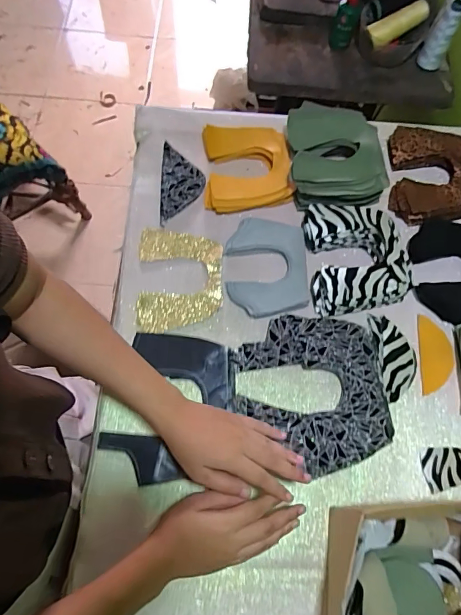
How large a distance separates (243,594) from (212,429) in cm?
21.1

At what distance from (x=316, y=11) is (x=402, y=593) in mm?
969

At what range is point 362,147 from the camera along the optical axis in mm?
651

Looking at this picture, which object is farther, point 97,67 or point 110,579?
point 97,67

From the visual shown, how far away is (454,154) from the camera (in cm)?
67.8

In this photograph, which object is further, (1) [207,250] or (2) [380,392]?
(1) [207,250]

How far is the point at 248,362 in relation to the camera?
0.565 metres

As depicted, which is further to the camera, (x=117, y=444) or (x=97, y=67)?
(x=97, y=67)

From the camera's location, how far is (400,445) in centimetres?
54.2

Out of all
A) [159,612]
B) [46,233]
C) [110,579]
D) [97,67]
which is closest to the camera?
[110,579]

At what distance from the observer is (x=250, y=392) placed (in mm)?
557

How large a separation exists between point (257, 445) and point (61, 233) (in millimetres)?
1178

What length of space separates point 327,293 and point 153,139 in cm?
39.5

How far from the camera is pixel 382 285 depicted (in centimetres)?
58.0

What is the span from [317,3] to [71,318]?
80.6 centimetres

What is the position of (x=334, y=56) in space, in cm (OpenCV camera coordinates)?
(20.0, -48.3, 81.1)

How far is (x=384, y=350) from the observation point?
580mm

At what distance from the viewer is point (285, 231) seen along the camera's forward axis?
0.640 meters

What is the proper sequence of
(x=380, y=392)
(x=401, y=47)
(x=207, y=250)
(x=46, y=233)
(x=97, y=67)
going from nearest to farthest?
(x=380, y=392), (x=207, y=250), (x=401, y=47), (x=46, y=233), (x=97, y=67)

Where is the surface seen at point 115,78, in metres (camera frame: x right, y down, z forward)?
(-0.461, -0.917, 1.692)

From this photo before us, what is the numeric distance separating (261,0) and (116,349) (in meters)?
0.769

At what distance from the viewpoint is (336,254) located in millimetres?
648

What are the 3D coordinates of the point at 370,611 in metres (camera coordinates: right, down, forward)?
(0.137, 0.297, 0.412)
